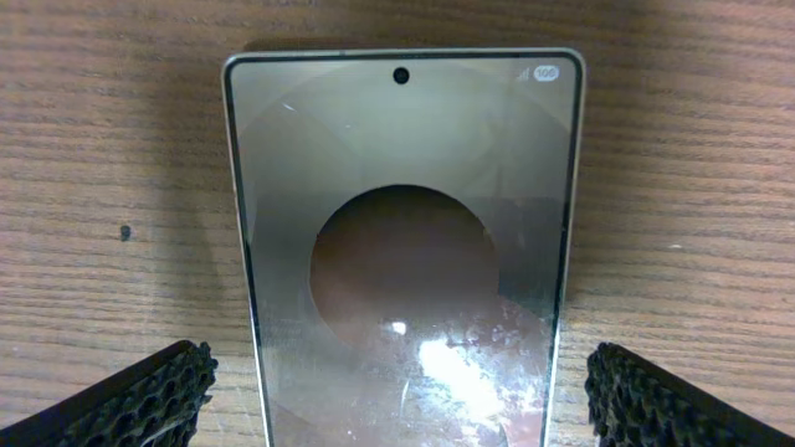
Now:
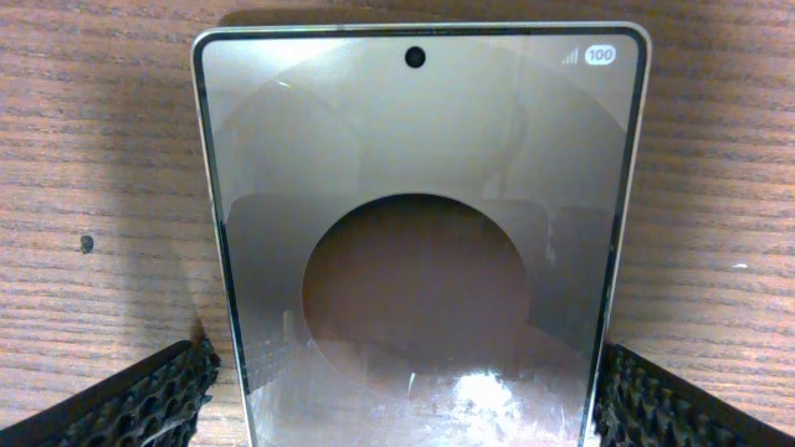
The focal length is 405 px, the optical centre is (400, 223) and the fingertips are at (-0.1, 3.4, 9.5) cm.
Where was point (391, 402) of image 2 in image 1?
[384, 366]
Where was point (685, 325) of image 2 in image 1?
[633, 299]
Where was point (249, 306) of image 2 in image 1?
[264, 286]
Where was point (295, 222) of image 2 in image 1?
[304, 211]
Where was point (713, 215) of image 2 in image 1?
[650, 203]
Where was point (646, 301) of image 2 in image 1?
[599, 277]
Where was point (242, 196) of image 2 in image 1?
[261, 192]
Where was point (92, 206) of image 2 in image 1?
[131, 199]
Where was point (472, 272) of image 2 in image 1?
[450, 251]
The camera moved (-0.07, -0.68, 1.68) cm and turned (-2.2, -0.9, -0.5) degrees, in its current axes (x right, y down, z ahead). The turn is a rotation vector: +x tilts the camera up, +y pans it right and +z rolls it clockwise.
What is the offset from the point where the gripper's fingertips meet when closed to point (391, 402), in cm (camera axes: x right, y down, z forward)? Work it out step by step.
Match in image 1: (384, 366)
Lens distortion: small
Corrected for the turn = (384, 366) rotated by (2.2, 0.9, 0.5) degrees = (389, 349)
Parallax in y = 349 - 402 = -53 px
Pixels from centre = 349 - 223 = 126 px
Depth = (focal length * move down - pixels from centre * move ahead) / parallax = (405 * (-0.68) - 126 * 1.68) / (-53) = (-275.4 - 211.68) / (-53) = -487.08 / (-53) = 9.2 cm
Right of the camera = (x - centre x) * depth / focal length = (391 - 400) * 9.2 / 405 = -0.2 cm
Down from the camera = (y - centre y) * depth / focal length = (402 - 223) * 9.2 / 405 = 4.1 cm
Offset = (right, down, depth) - fingertips = (-0.2, 4.1, 9.2) - (-0.1, 3.4, 9.5) = (-0.1, 0.7, -0.3) cm
Between the fingers? yes
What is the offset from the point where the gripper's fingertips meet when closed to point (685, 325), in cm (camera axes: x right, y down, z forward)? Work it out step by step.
Match in image 1: (633, 299)
Lens distortion: small
Corrected for the turn = (633, 299) rotated by (2.2, 0.9, 0.5) degrees = (639, 286)
Parallax in x = 639 - 685 = -46 px
Pixels from centre = 639 - 400 = 239 px
Depth = (focal length * move right - pixels from centre * move ahead) / parallax = (405 * (-0.07) - 239 * 1.68) / (-46) = (-28.35 - 401.52) / (-46) = -429.87 / (-46) = 9.3 cm
Right of the camera = (x - centre x) * depth / focal length = (685 - 400) * 9.3 / 405 = 6.5 cm
Down from the camera = (y - centre y) * depth / focal length = (325 - 223) * 9.3 / 405 = 2.3 cm
Offset = (right, down, depth) - fingertips = (6.5, 2.3, 9.3) - (-0.1, 3.4, 9.5) = (6.6, -1.1, -0.2) cm
Between the fingers? no
